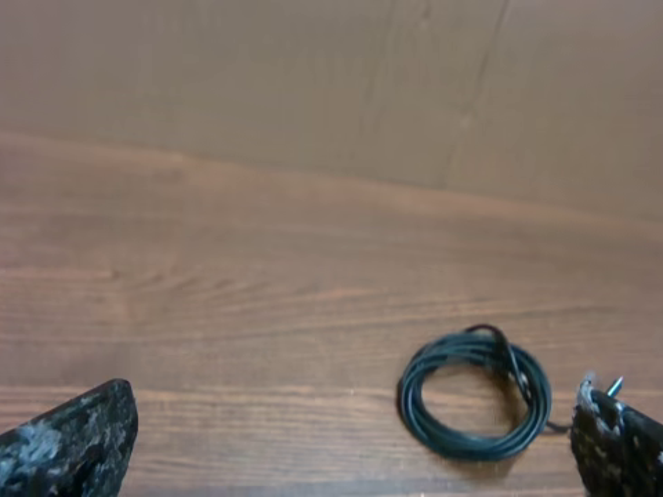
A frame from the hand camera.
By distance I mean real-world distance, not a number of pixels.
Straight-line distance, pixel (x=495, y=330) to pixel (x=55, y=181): 0.477 m.
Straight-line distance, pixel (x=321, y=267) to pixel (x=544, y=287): 0.268 m.
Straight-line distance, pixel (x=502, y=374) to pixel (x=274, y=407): 0.202 m.
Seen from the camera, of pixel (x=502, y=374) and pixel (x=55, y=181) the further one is pixel (x=55, y=181).
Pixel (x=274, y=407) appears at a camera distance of 0.322 m.
